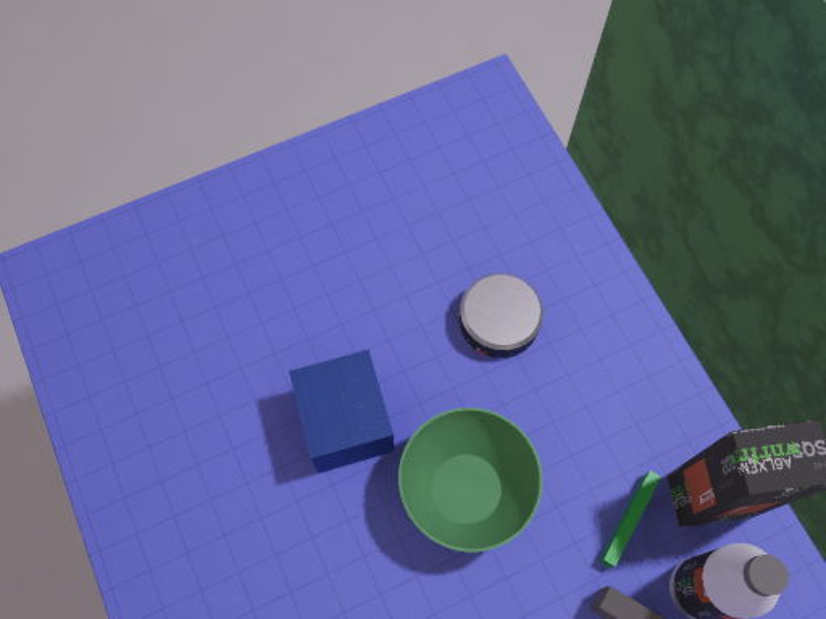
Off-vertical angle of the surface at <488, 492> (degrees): 90
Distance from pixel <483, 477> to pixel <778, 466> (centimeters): 27.9
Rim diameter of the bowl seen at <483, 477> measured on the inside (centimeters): 12.6
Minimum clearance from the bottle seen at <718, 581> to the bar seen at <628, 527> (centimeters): 5.2
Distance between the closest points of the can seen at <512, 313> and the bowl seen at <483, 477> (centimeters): 7.9
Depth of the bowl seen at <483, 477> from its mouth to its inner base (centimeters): 5.9
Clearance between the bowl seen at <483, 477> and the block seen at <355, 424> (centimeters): 1.5
